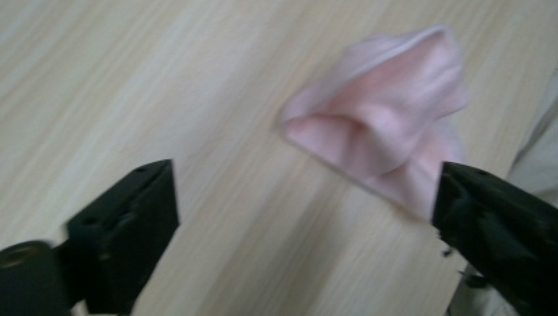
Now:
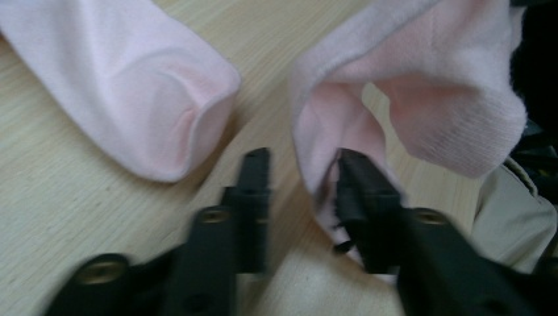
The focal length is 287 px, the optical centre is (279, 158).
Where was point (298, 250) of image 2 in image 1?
[350, 182]
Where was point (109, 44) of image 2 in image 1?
[187, 25]
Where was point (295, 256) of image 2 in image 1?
[348, 186]
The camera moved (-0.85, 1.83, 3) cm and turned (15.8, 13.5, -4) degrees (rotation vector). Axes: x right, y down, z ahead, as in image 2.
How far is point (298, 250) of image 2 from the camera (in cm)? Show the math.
Match in image 1: (350, 182)
Lens distortion: small
With the camera's turn undone = (350, 182) rotated by (-15.8, -13.5, 4) degrees = (278, 267)
Disparity in x = 278 − 298 = -20 px
Pixels from centre = 278 − 279 = -1 px
Depth = (focal length × move right − pixels from centre × move ahead) ÷ disparity = (287 × (-0.85) − (-1) × 3) ÷ (-20) = (-243.95 − (-3)) ÷ (-20) = -240.95 ÷ (-20) = 12.0 cm
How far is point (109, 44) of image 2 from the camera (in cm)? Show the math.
Match in image 1: (187, 25)
Lens distortion: small
With the camera's turn undone = (187, 25) rotated by (-15.8, -13.5, 4) degrees = (125, 96)
Disparity in y = 96 − 44 = 52 px
Pixels from centre = 96 − 158 = -62 px
Depth = (focal length × move down − pixels from centre × move ahead) ÷ disparity = (287 × 1.83 − (-62) × 3) ÷ 52 = (525.21 − (-186)) ÷ 52 = 711.21 ÷ 52 = 13.7 cm
